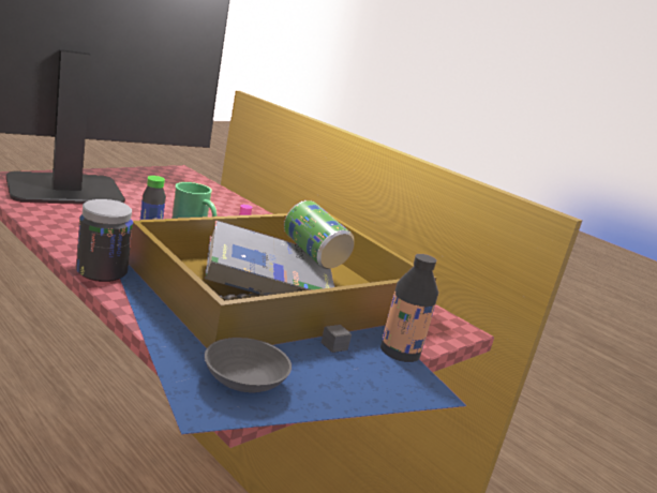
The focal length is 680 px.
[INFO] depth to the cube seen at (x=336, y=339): 0.96 meters
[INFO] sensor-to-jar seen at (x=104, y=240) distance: 0.99 meters
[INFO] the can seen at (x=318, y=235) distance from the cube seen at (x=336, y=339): 0.21 meters
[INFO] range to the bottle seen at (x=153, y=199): 1.20 meters
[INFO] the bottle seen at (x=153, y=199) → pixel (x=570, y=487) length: 1.75 meters
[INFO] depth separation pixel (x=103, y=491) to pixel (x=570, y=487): 0.48 meters
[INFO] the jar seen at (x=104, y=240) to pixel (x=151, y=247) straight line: 0.07 meters
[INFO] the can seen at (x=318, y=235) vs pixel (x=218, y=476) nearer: the can seen at (x=318, y=235)
